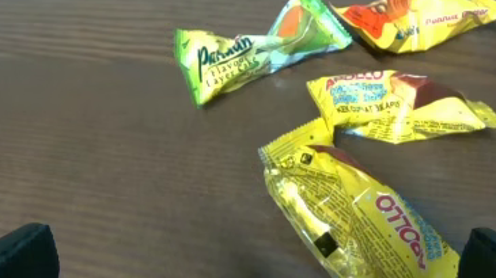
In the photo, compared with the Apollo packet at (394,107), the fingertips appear lower.
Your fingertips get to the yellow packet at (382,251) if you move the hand 2.3 inches right, 3.1 inches down and 3.0 inches forward.
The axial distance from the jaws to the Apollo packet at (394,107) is 6.4 inches.
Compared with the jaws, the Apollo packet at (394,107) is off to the right.
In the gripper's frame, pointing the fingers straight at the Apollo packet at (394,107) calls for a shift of 3.3 inches right and 2.0 inches down.
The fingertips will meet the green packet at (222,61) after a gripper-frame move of 0.8 inches left, 1.5 inches down and 8.0 inches forward.
